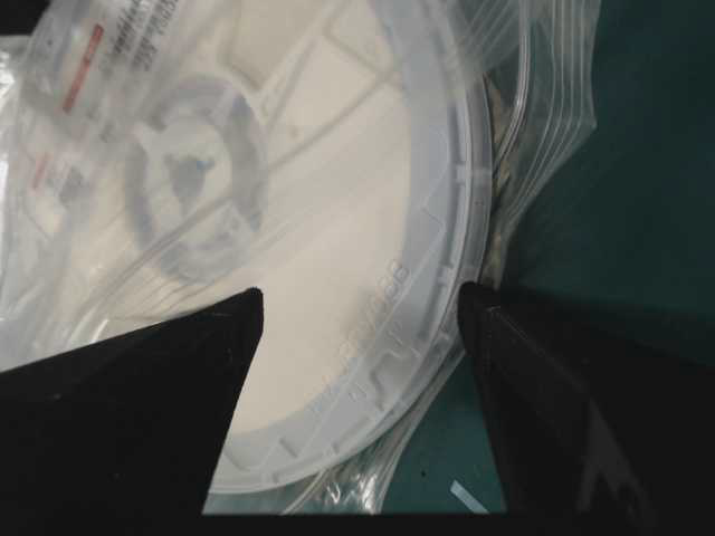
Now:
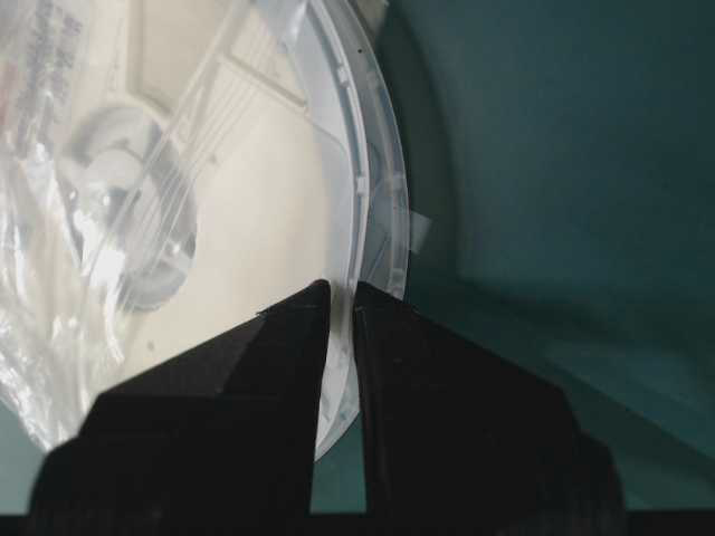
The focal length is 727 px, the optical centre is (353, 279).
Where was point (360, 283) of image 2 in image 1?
moved
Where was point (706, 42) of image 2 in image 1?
out of view
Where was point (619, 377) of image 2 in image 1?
out of view
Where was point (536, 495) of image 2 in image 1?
on the gripper
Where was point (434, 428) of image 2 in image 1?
on the gripper
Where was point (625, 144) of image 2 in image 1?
out of view
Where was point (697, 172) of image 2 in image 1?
out of view
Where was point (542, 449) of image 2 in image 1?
on the gripper
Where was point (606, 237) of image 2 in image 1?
out of view
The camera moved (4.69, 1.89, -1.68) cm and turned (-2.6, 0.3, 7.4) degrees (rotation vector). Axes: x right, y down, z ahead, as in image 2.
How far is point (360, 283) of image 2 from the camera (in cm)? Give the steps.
Same point in image 1: it moved, so can't triangulate
Depth by eye ≈ 15.2 cm
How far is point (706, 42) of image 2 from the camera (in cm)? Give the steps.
Same point in image 1: out of view, so can't triangulate
Depth by eye ≈ 12.4 cm
